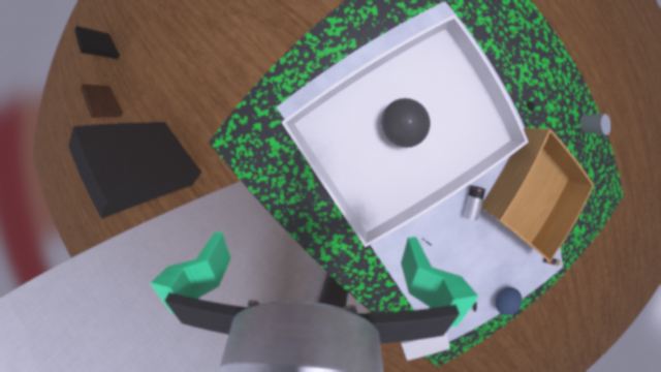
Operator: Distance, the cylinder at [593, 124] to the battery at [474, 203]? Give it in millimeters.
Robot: 300 mm.
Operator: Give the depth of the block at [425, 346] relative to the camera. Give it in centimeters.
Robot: 35.7 cm.
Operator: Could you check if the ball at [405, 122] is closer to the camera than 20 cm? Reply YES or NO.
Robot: NO.
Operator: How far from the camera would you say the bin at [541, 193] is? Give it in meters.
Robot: 0.314 m.
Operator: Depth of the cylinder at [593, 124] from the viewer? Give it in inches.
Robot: 9.4 in.
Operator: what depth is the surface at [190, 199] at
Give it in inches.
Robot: 57.3 in.
